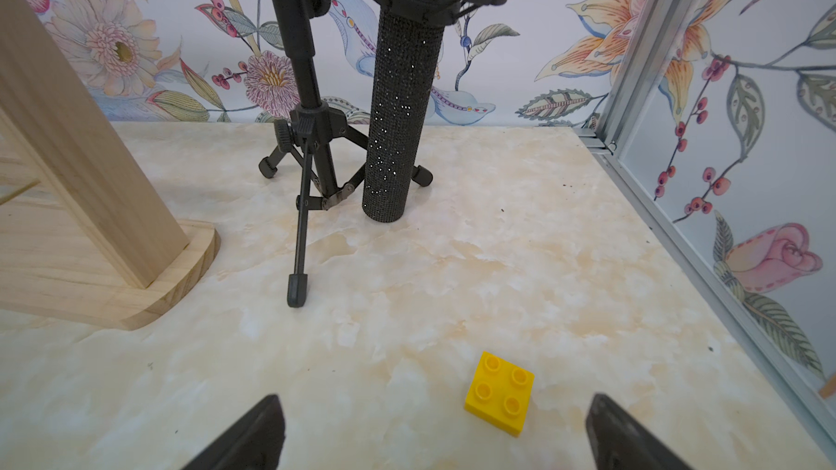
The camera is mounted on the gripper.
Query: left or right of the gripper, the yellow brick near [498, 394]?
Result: right
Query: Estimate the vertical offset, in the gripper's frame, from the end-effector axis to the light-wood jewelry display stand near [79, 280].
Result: down 1.2 inches
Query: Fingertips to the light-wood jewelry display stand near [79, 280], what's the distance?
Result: 10.6 inches
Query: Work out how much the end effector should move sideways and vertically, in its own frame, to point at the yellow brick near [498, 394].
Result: right 1.4 inches, down 2.5 inches
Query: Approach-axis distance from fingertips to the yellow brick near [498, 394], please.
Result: 2.3 inches
